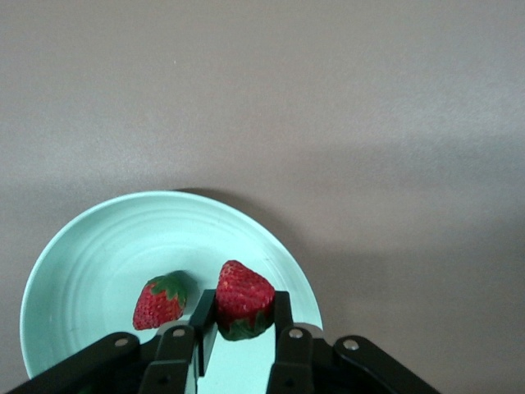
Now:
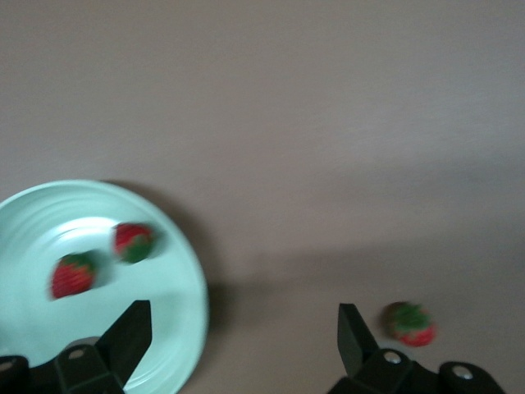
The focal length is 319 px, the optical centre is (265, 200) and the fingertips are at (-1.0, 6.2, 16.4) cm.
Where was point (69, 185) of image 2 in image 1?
[152, 195]
